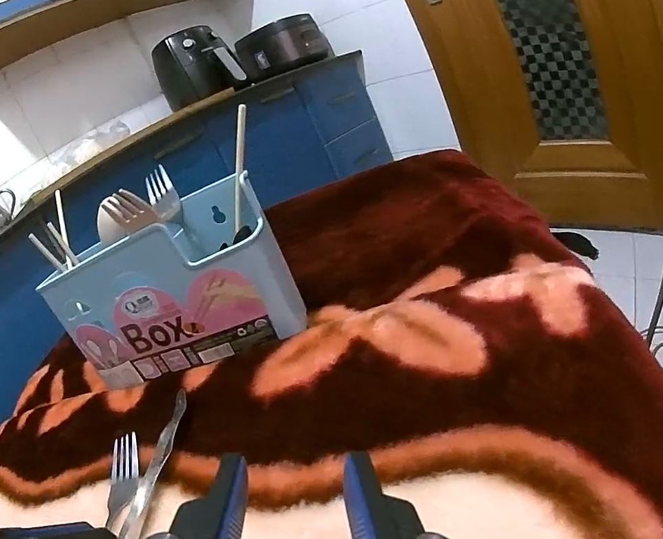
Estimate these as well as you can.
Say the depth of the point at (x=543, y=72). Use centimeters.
Depth: 114 centimeters.
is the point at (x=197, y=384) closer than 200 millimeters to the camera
no
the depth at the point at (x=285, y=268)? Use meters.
Its depth is about 0.31 meters.
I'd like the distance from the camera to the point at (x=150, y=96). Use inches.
Maybe 54 inches.
